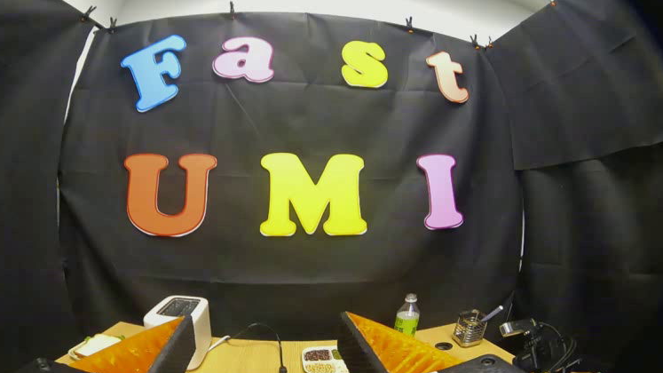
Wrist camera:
Input: Tell me how far into the scene the point at 281,345 sits, measured from the camera.
Output: 67.7 cm
Input: Q: distance between the point at 453,249 and the point at 264,73?
Output: 99.8 cm
Input: How far off is the point at 300,79 from the point at 303,210?
Output: 53.2 cm
Input: What's the distance to the point at 303,173 from the camera position?
Output: 91.1 cm
Input: From the camera, how far is the point at 300,79?
Output: 96.4 cm
Input: Compare the point at 43,163 with the point at 264,73: which one is closer to the camera?
Output: the point at 43,163
